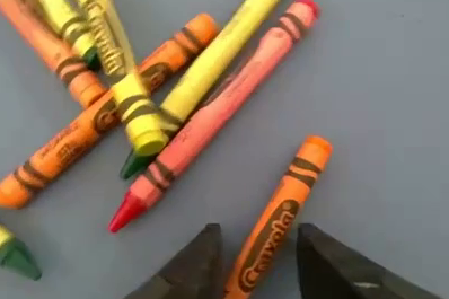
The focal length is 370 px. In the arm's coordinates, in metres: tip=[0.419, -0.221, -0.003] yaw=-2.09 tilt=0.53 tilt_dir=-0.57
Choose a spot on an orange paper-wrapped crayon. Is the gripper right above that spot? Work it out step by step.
Orange paper-wrapped crayon: at (270, 243)
Going straight down, the gripper lands at: (258, 249)
Offset right in the image ≈ 0.003 m
Offset up in the image ≈ 0.001 m
Image right, in the arm's axes = (cos(yaw), sin(yaw)) = (cos(-2.09), sin(-2.09)) = (-0.496, -0.868)
Image up, in the arm's axes = (-sin(yaw), cos(yaw)) = (0.868, -0.496)
Move = offset right · image right + offset up · image up = 0.003 · (-0.496, -0.868) + 0.001 · (0.868, -0.496) = (-0.001, -0.003) m
New position = tip + move = (0.419, -0.221) + (-0.001, -0.003) = (0.418, -0.224) m
Distance to move = √((-0.001)² + (-0.003)²) = 0.003 m
Lined up (within 0.02 m)? 0.003 < 0.02, so yes
